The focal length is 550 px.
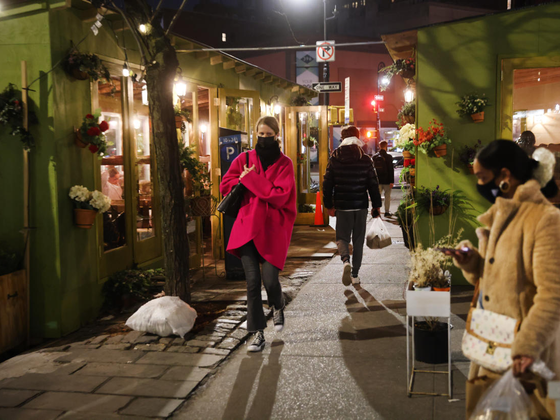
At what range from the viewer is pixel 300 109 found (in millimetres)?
14897

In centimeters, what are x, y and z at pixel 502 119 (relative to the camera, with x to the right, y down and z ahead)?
(298, -121, 723)

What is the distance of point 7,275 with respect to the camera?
549 cm

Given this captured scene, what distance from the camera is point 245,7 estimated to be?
44.7 metres

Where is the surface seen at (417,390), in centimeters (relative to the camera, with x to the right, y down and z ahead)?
(105, 137, 413)

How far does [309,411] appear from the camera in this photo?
3871 millimetres

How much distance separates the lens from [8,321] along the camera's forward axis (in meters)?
5.52

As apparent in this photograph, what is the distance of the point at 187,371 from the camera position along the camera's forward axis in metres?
4.71

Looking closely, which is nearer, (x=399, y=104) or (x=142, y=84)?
(x=142, y=84)

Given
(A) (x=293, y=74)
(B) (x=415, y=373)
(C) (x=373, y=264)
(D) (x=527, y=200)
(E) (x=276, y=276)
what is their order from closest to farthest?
(D) (x=527, y=200), (B) (x=415, y=373), (E) (x=276, y=276), (C) (x=373, y=264), (A) (x=293, y=74)

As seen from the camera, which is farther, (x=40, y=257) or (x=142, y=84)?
(x=142, y=84)

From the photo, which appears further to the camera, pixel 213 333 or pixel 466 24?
pixel 466 24

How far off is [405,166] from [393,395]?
588cm

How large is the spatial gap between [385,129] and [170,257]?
36.5m

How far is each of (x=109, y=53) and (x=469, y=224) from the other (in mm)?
5239

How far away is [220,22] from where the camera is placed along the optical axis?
4228 centimetres

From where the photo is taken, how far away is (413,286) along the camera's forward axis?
456 cm

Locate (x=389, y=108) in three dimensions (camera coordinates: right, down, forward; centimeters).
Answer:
(815, -754, 4025)

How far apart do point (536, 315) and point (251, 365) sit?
2.98 metres

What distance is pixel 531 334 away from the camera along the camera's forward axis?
2.30m

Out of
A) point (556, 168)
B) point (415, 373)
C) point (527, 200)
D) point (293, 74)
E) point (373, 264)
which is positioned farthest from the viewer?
point (293, 74)

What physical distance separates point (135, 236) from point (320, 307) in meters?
2.78

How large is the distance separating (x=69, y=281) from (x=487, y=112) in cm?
559
